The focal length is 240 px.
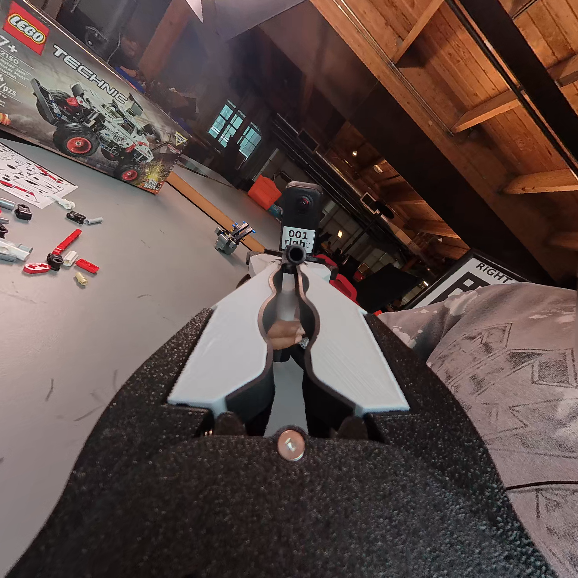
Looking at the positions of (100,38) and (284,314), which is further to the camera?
(100,38)

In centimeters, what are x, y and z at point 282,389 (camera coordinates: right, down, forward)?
(-0.7, 12.1, 29.2)

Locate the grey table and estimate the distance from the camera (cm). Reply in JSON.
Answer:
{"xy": [140, 312], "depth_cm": 23.0}

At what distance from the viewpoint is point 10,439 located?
11.3cm

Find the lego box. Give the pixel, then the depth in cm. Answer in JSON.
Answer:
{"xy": [88, 103], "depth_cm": 33.8}

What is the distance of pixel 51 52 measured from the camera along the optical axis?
0.941 ft

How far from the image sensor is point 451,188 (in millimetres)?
3720

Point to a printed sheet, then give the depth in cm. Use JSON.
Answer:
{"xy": [28, 184], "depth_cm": 26.1}

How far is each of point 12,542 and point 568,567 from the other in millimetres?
283

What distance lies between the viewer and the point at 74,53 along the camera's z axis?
30.0cm

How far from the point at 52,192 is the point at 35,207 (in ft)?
0.18

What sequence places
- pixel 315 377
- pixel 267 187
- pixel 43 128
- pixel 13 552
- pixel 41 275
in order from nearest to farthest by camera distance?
pixel 315 377 < pixel 13 552 < pixel 41 275 < pixel 43 128 < pixel 267 187

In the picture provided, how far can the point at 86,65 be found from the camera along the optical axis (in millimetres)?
314

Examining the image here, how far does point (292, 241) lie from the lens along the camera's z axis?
0.994ft

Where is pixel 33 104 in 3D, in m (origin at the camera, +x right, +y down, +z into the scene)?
(-0.319, -0.231, 0.303)

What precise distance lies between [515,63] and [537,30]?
48.9 centimetres

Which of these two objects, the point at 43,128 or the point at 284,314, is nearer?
the point at 284,314

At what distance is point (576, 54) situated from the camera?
83.25 inches

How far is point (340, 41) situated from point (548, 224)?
4.04 metres

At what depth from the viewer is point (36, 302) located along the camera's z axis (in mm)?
170
